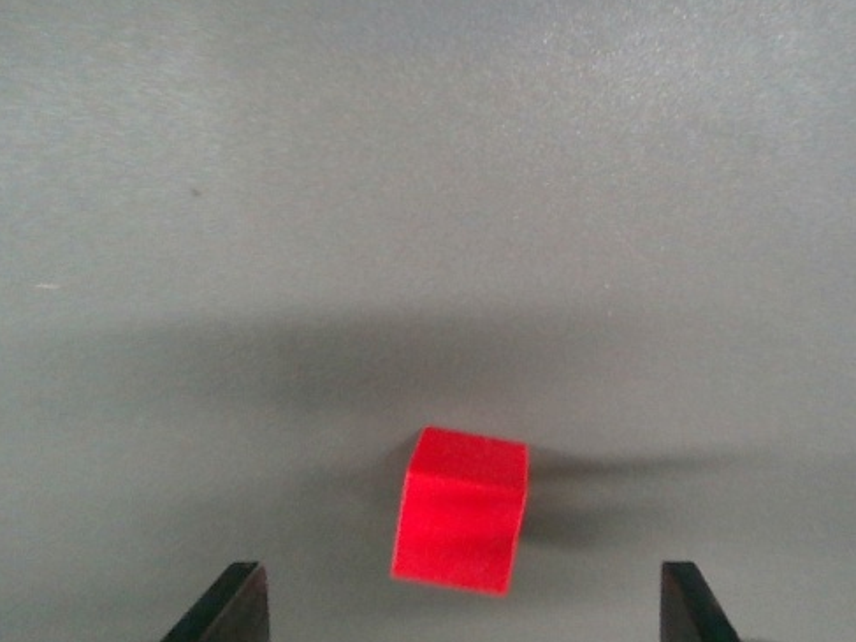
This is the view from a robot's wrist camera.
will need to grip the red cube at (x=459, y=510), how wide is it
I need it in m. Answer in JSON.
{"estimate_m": 0.035}
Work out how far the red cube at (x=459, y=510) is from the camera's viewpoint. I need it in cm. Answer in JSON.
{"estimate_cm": 19.5}
